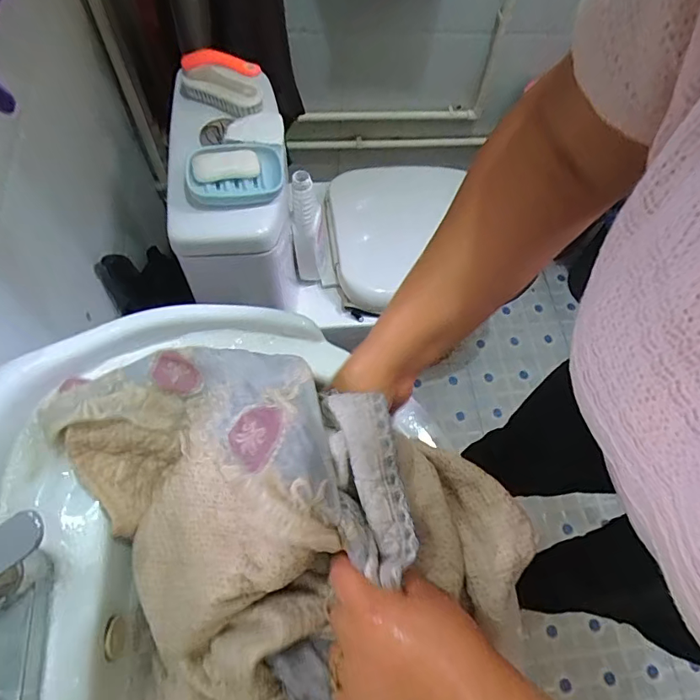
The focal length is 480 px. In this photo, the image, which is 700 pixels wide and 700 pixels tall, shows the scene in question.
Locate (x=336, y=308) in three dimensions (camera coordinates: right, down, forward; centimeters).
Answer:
(-2.5, -7.9, 91.3)

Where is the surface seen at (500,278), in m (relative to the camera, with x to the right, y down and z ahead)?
(0.109, -0.052, 0.352)

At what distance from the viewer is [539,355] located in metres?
1.40

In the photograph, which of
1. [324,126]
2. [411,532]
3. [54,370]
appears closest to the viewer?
[411,532]

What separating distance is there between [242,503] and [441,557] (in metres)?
0.15

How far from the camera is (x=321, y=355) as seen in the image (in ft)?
1.57

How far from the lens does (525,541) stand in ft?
1.18

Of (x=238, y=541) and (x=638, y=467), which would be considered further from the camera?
(x=238, y=541)

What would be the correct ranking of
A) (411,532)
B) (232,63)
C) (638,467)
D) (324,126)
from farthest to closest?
(324,126)
(232,63)
(411,532)
(638,467)

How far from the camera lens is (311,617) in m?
0.34

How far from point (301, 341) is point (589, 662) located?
105.5 cm

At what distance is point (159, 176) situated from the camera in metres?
0.99

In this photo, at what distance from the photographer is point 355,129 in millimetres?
1347

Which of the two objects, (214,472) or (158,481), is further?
(158,481)

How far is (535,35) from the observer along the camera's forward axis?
1114mm

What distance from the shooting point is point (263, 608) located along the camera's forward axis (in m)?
0.33

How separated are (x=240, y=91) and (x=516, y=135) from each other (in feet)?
1.64

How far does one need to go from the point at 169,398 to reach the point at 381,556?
0.750 feet

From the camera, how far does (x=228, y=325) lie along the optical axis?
0.47 meters

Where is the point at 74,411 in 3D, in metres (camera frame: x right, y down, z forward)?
(-0.220, 0.049, 0.387)

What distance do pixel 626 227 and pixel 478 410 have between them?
109.8cm

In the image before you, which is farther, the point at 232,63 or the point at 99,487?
the point at 232,63

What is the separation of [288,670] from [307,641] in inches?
0.81
